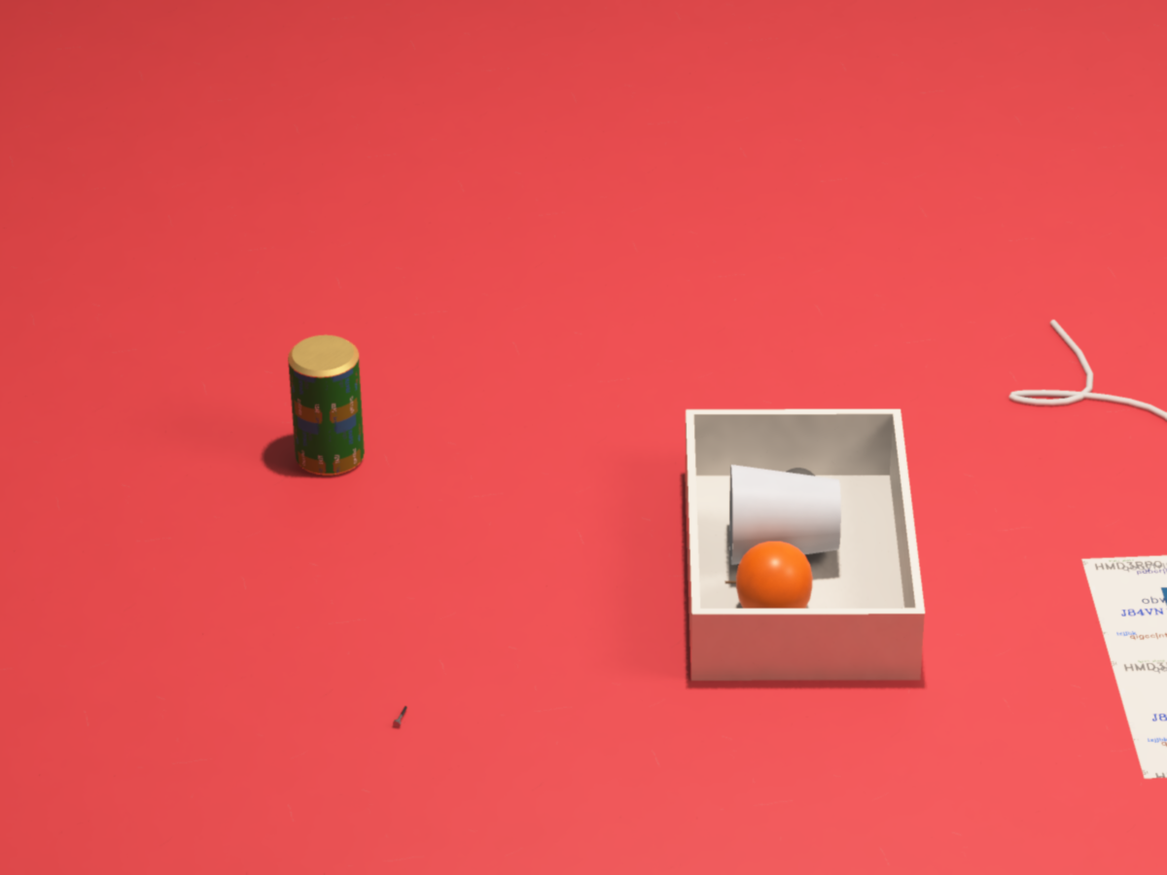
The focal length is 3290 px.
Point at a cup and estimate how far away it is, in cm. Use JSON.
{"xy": [783, 510], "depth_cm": 294.9}
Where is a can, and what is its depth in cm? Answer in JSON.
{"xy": [326, 404], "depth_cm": 306.7}
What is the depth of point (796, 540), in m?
2.958
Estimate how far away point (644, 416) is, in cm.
319.4
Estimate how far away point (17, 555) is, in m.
3.027
